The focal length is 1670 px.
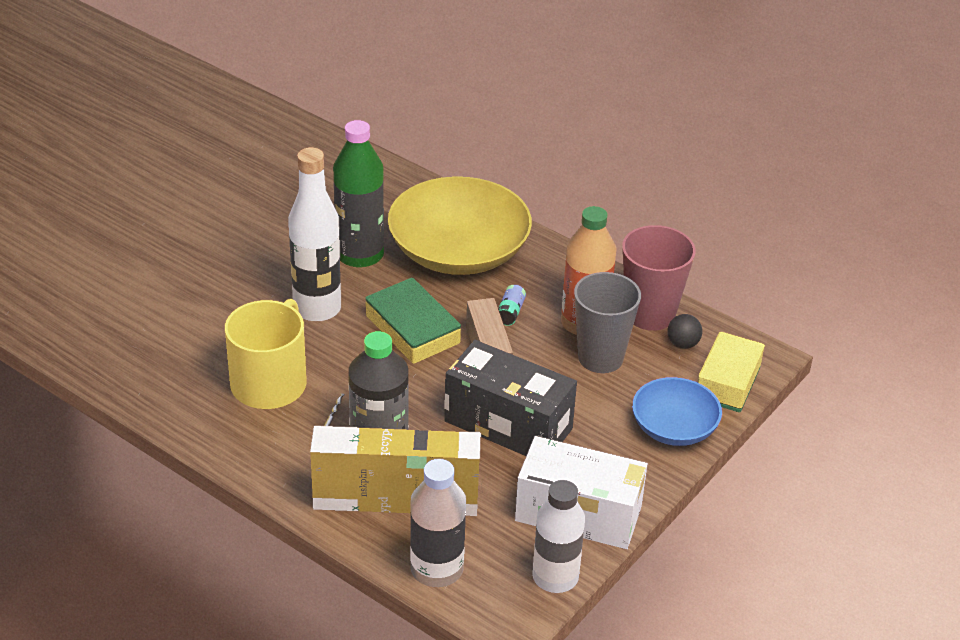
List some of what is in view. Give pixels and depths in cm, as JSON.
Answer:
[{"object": "cup", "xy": [604, 319], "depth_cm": 195.1}]

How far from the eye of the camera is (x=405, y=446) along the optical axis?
1.79 m

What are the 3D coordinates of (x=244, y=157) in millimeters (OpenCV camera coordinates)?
(-328, -226, 2330)

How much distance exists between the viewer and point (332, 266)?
2032mm

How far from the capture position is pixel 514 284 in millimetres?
2142

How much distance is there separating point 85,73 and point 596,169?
50.35 inches

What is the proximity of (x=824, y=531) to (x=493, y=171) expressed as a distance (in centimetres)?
110.2

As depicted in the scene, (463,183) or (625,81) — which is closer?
(463,183)

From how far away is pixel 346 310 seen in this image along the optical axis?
2.09 m

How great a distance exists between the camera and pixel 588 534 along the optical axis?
181.6cm

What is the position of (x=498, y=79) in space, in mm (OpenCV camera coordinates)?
(41, -531, 3694)

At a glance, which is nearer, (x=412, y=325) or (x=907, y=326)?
(x=412, y=325)

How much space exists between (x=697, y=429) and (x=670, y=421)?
0.03 m

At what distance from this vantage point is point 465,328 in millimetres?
2075

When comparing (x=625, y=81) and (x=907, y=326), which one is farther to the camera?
(x=625, y=81)

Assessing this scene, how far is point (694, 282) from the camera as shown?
318.9 centimetres

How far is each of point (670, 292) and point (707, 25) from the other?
1.99m

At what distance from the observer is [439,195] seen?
7.311 feet
